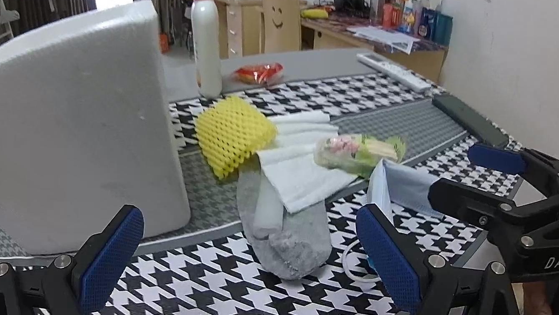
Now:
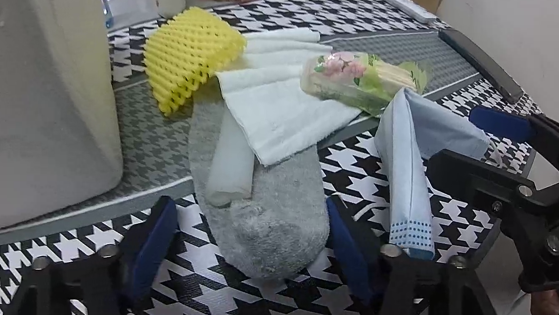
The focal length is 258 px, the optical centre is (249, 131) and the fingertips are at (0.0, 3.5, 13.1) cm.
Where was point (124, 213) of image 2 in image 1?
[192, 243]
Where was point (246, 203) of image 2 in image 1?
[280, 233]
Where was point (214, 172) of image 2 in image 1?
[257, 216]
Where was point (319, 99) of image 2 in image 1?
[327, 168]
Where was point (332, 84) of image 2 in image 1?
[336, 158]
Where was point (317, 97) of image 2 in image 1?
[325, 167]
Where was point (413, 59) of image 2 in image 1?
[405, 129]
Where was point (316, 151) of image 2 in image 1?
[324, 204]
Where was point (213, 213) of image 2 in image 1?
[256, 243]
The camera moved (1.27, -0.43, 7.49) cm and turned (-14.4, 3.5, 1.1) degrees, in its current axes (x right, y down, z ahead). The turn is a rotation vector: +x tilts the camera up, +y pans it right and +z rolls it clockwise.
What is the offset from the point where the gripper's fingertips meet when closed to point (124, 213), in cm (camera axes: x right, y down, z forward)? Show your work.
In image 1: (192, 243)
Lens distortion: too large to triangulate
Depth ≈ 12.4 cm
Right of the camera ≈ -6.8 cm
Down from the camera ≈ 4.5 cm
From the fingertips = (right, down, depth) - fingertips = (-6.8, 4.5, 12.4) - (0.0, 3.5, 13.1) = (-6.8, 1.0, -0.7) cm
Is that point where the fingertips would close? no
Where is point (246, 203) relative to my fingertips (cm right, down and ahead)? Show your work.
In image 1: (280, 233)
Lens distortion: too large to triangulate
Depth ≈ 11.2 cm
Right of the camera = (x - centre x) × depth / focal length = (246 - 249) × 11.2 / 258 = -0.1 cm
Down from the camera = (y - centre y) × depth / focal length = (203 - 131) × 11.2 / 258 = 3.1 cm
From the fingertips = (right, down, depth) - fingertips = (-0.1, 3.1, 11.2) - (0.0, 3.5, 13.1) = (-0.1, -0.4, -1.9) cm
Is that point where the fingertips would close? yes
